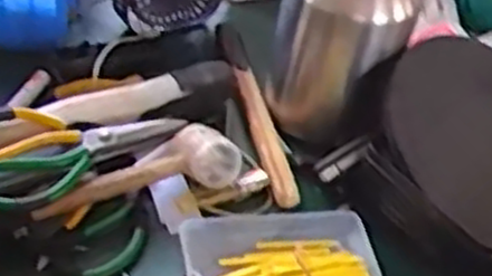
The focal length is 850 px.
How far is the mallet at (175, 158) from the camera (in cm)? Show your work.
Edge pixels: (31, 212), (239, 176)
Actual span ≈ 17.4 cm
Apparent span = √((239 − 31)² + (212 − 176)²) = 211 px
Depth = focal length × actual span ÷ apparent span = 850 × 17.4 ÷ 211 = 70.1 cm
